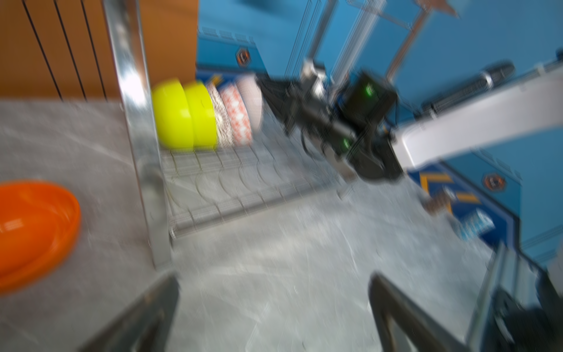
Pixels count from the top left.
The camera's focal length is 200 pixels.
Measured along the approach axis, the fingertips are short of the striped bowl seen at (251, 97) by 13 in.
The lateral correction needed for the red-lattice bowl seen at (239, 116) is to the left.
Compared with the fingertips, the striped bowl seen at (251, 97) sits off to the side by 2 in left.
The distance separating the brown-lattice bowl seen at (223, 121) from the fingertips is 11 in.
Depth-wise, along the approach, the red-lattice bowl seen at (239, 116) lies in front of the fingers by 12 in.
